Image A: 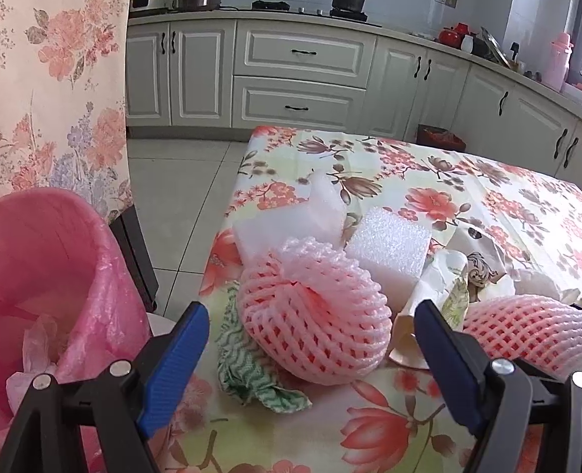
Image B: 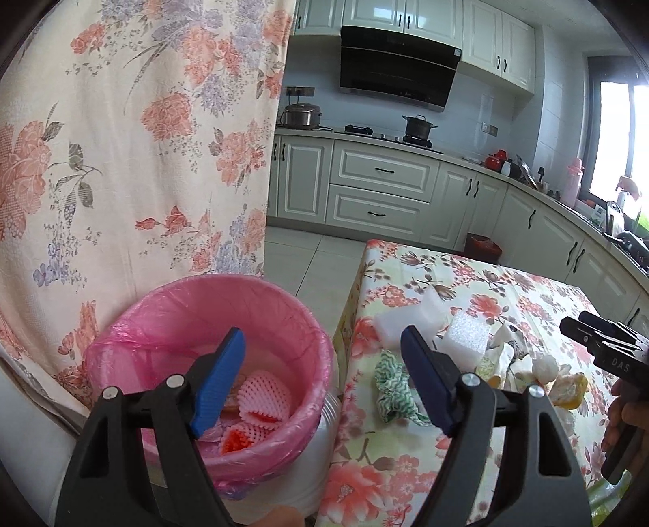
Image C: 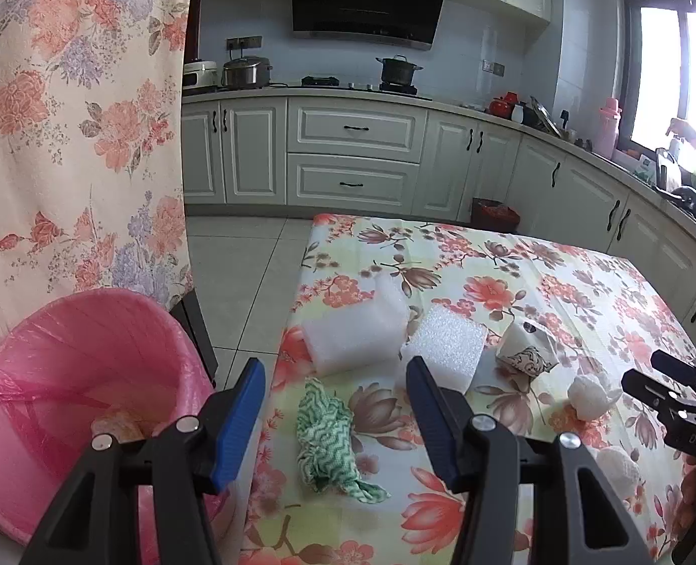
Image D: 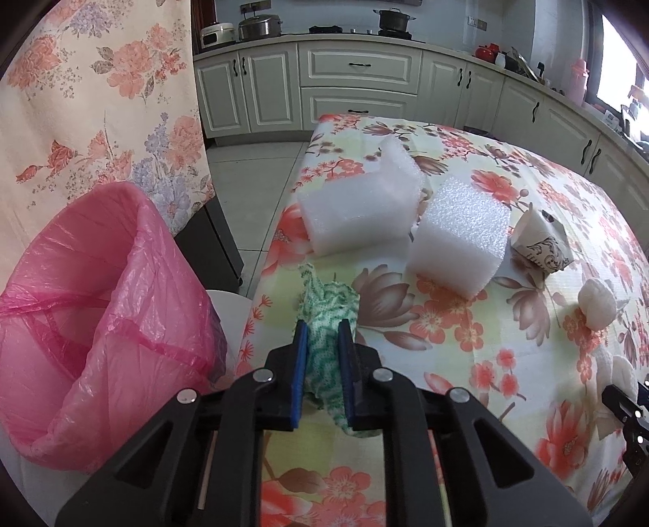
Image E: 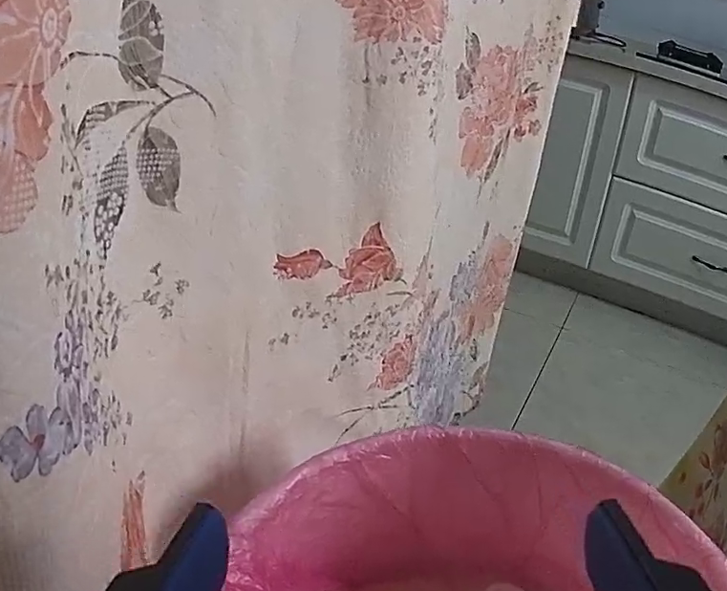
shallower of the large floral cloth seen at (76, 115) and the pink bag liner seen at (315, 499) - the large floral cloth
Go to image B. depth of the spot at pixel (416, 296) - 0.43 m
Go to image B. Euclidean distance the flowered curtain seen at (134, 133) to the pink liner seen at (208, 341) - 0.32 m
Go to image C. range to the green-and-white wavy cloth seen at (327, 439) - 0.19 m
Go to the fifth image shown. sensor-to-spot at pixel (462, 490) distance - 0.30 m
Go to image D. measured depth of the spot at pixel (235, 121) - 1.49 m
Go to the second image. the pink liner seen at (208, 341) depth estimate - 0.35 m
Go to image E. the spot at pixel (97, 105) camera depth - 0.16 m
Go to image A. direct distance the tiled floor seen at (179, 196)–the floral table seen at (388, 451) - 1.36 m
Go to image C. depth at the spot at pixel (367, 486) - 0.17 m
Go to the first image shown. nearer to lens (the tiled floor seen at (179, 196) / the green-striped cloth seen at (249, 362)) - the green-striped cloth
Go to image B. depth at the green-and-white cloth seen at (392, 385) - 0.24 m
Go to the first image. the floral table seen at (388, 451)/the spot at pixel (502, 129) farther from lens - the spot at pixel (502, 129)
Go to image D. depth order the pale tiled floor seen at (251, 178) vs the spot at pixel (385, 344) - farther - the pale tiled floor seen at (251, 178)
